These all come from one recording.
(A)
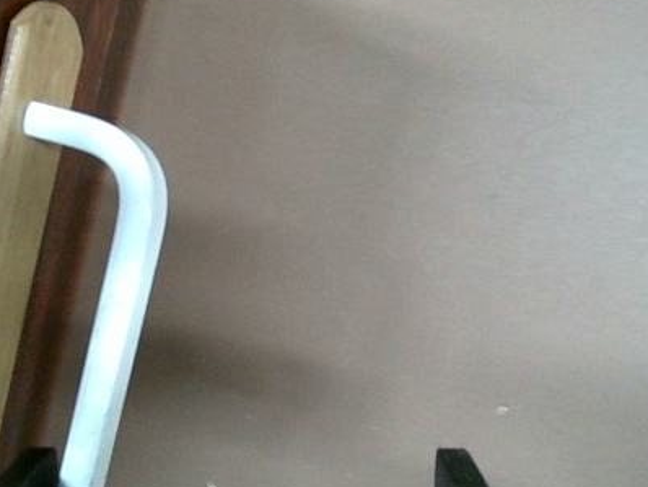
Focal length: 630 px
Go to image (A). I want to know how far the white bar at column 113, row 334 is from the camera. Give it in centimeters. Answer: About 13.1 cm.
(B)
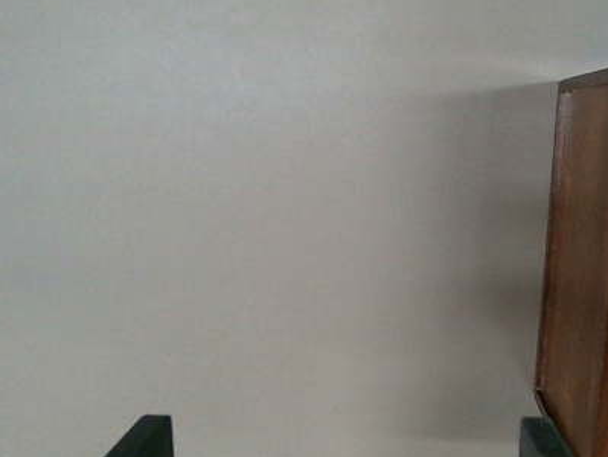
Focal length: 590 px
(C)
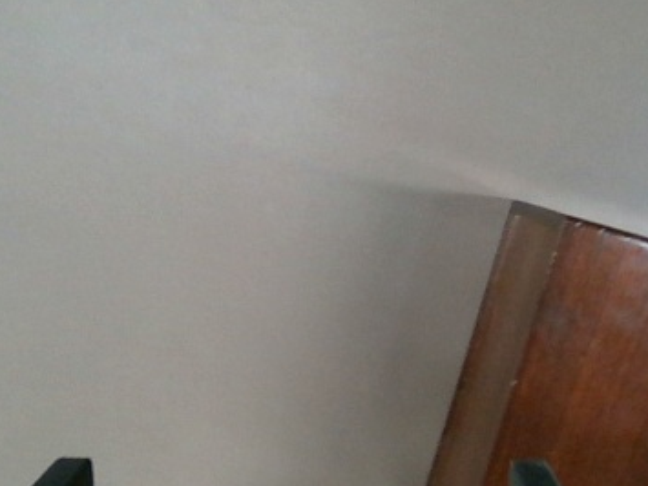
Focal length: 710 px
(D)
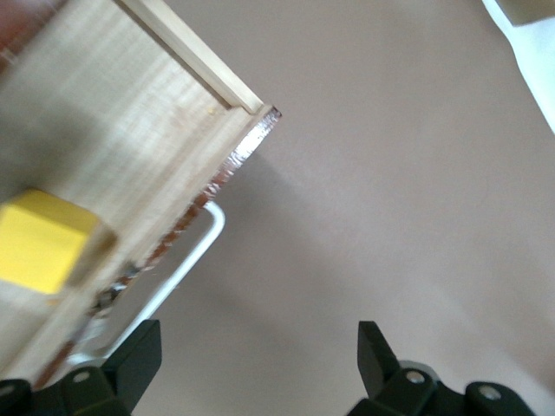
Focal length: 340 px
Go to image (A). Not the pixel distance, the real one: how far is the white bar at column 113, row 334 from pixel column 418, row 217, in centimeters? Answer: About 16.7 cm.
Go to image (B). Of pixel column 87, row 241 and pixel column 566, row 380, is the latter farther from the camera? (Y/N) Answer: N.
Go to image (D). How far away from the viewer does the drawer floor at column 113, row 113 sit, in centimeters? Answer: About 25.5 cm.
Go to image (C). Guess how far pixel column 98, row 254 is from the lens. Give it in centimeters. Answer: About 69.9 cm.
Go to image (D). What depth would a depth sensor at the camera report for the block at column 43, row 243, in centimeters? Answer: About 22.1 cm.
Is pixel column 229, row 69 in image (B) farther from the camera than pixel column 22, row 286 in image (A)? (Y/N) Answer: Y.
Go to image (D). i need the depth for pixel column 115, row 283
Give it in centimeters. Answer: About 22.4 cm.
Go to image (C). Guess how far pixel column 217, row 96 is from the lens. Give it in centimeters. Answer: About 67.0 cm.
